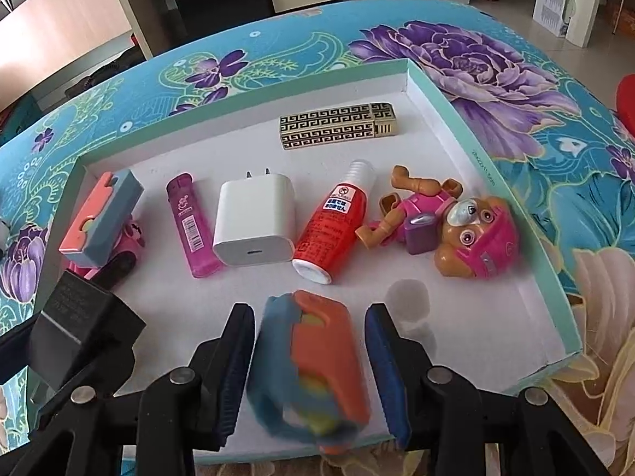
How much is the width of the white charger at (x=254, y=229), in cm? Best guess: 4.2 centimeters.
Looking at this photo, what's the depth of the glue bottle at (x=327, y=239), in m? About 0.164 meters from the camera.
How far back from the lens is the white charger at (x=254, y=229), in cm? It's roughly 16.6 centimeters from the lens.
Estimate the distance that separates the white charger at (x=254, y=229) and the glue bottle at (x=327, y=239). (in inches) ~1.4 inches
